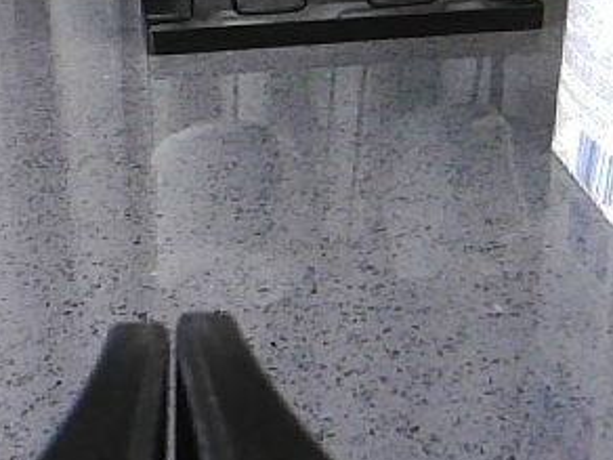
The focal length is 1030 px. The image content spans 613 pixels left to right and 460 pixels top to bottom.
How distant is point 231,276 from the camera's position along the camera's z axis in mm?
360

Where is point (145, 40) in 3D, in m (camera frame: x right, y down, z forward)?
(-0.092, -0.108, 0.581)

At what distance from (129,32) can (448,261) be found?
11.89 inches

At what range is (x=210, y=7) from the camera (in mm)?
618

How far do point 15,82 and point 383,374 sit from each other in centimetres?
30.1

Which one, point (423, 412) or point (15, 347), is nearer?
point (423, 412)

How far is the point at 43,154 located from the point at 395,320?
19.1cm

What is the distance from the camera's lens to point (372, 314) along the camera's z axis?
34.0 cm

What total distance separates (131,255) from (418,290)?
0.336 feet

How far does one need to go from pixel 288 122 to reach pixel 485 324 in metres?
0.17

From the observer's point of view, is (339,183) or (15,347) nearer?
(15,347)

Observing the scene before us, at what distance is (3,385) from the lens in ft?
1.00

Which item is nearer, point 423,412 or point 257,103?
point 423,412

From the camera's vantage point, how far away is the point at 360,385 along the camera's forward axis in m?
0.31

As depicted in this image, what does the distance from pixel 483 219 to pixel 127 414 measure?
313 mm

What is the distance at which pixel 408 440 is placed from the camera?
288 mm

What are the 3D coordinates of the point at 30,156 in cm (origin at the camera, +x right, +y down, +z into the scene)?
(-12.2, -3.2, 44.7)

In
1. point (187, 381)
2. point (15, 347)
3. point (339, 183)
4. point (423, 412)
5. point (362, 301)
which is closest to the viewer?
point (187, 381)

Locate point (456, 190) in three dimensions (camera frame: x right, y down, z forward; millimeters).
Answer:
(59, -16, 418)

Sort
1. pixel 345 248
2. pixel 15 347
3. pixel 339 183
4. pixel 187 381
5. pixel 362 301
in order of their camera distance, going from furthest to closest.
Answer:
pixel 339 183 > pixel 345 248 > pixel 362 301 > pixel 15 347 > pixel 187 381

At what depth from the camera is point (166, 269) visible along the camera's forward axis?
0.36 meters

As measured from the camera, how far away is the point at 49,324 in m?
0.33

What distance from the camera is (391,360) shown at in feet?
1.04
